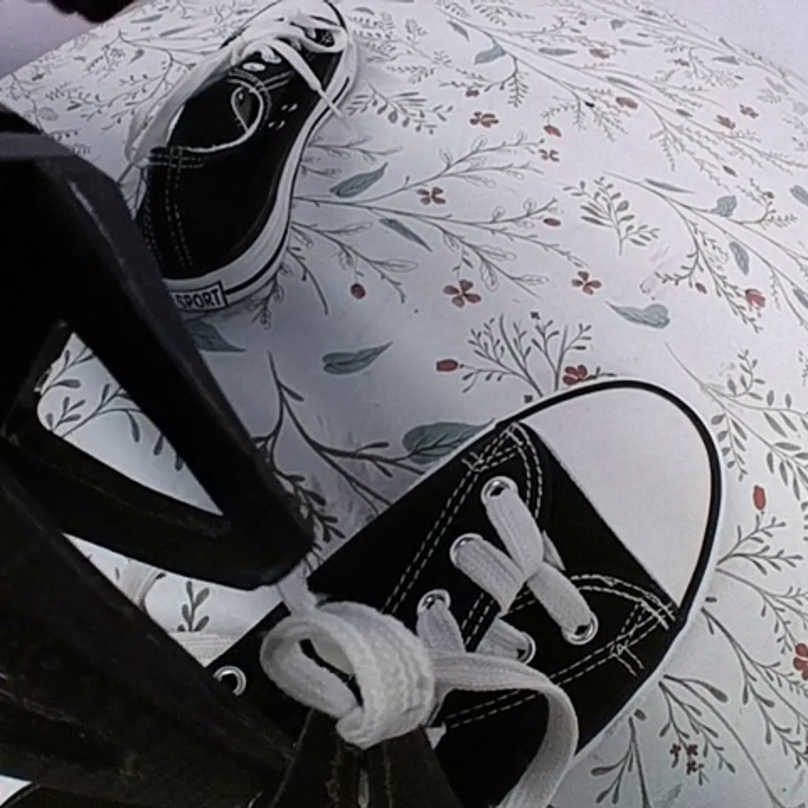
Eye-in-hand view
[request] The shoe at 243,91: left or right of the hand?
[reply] left
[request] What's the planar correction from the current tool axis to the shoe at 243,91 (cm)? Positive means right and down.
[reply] [-5, -11]
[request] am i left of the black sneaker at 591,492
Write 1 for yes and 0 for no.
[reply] 1
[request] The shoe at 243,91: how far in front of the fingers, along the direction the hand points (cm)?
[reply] 20
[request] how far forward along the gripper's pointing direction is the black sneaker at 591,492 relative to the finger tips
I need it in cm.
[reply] 5
